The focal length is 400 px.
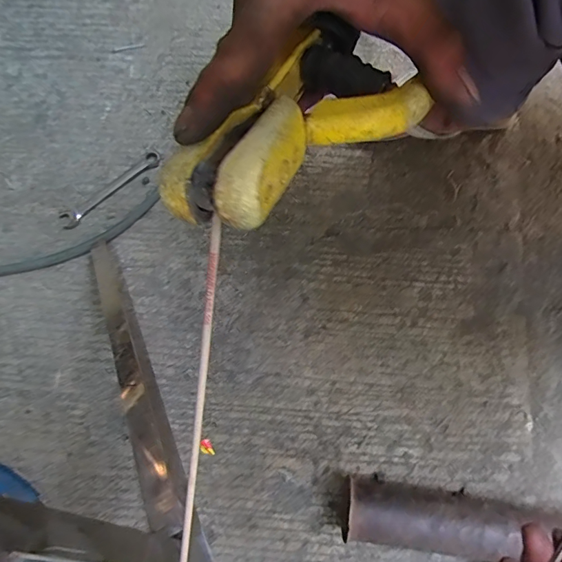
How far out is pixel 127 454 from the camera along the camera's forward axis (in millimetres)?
528

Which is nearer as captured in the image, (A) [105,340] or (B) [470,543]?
(B) [470,543]

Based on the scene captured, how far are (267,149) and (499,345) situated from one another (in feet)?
1.69

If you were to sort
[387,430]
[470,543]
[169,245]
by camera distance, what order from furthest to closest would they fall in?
[169,245] > [387,430] > [470,543]

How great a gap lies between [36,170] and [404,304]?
58.2cm

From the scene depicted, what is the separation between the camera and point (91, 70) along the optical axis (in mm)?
636

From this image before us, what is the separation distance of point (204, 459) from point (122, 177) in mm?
419

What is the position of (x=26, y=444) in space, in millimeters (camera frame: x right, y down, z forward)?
(-339, 218, 532)

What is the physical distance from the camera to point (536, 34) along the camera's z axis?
0.24 m

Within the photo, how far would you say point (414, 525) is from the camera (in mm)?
452

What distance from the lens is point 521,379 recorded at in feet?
1.73

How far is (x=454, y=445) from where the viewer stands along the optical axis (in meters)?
0.51

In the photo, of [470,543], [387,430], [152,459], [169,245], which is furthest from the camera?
[169,245]

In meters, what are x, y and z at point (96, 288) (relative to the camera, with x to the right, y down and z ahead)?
(-0.264, 0.010, 0.571)

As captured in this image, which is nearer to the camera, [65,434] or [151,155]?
[65,434]

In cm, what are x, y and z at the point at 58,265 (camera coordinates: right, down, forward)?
(-32.0, -2.2, 57.6)

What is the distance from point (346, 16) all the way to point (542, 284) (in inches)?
20.37

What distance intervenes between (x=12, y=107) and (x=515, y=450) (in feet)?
2.90

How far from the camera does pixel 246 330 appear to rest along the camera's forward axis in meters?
0.55

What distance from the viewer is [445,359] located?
1.758 ft

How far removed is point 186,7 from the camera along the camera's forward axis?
2.132ft

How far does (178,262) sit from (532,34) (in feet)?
1.52

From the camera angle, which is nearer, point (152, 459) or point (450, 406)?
point (152, 459)
